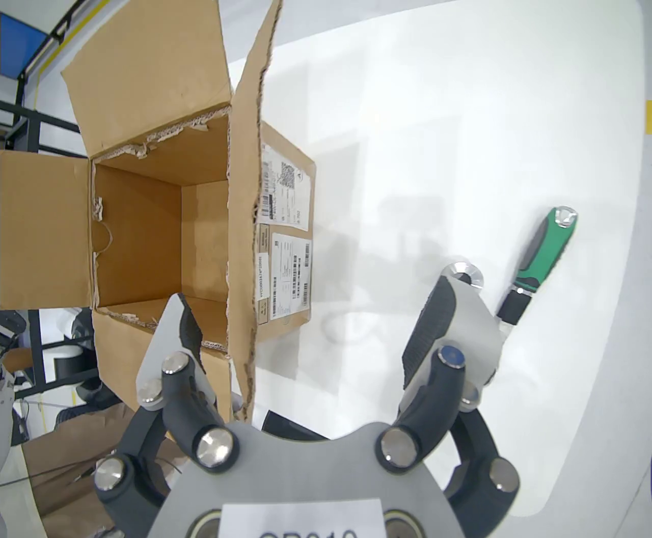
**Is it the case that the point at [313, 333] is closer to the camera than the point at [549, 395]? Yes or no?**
no

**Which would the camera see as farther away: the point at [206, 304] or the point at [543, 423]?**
the point at [206, 304]

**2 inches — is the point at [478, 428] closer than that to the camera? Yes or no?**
no

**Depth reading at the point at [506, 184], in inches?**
9.9 inches

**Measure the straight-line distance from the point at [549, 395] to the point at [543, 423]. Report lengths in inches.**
1.3 inches

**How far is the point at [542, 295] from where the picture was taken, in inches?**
9.5 inches

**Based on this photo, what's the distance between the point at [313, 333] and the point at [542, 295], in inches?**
11.1 inches

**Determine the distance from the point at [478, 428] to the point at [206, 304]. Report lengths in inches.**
17.4 inches

